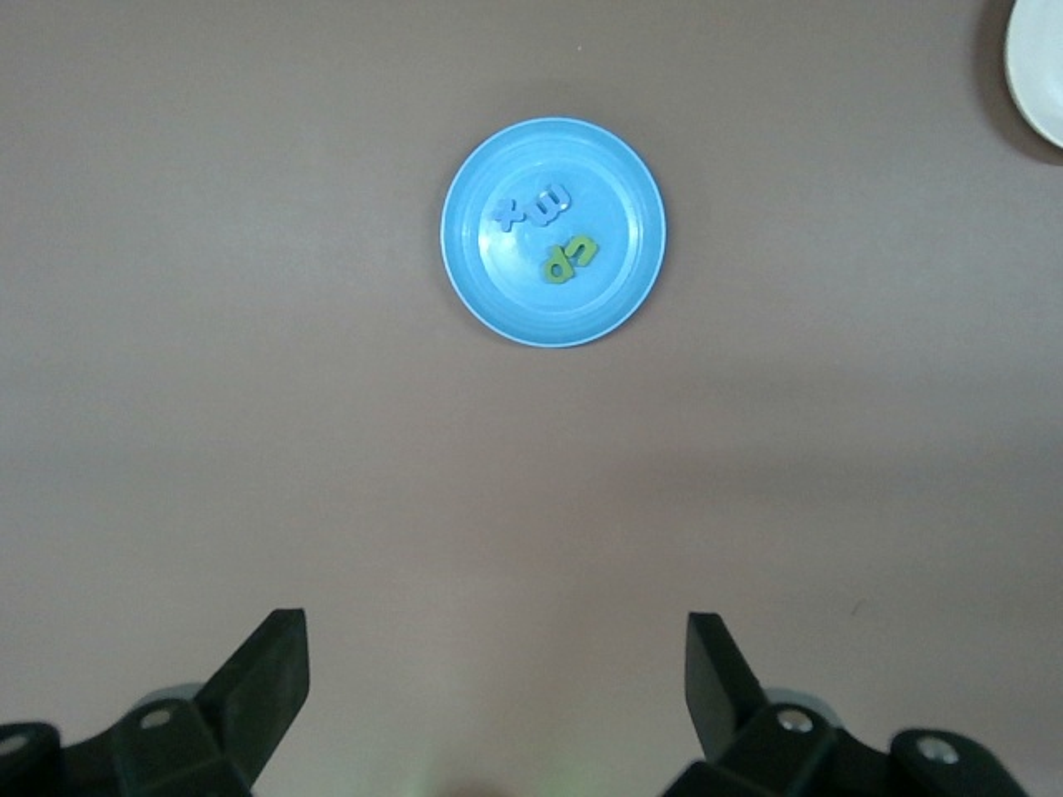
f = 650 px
Determine whether the blue plate is narrower than 8 cm. Answer: no
How far is the blue plate from me, looking through this camera in centimetres? A rough figure will do. Digits only. Answer: 58
